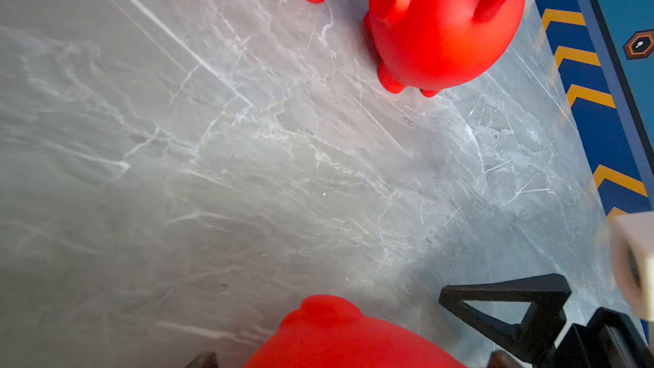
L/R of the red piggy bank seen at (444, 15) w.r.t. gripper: right
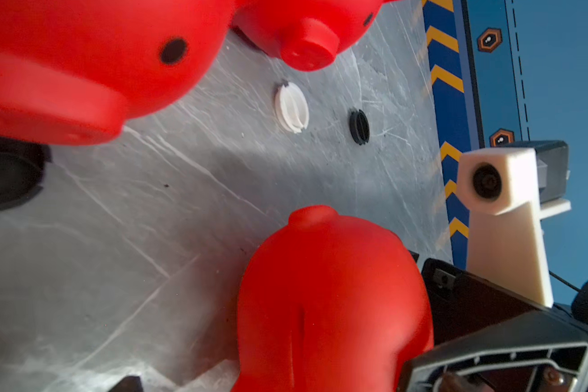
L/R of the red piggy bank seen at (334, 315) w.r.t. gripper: right
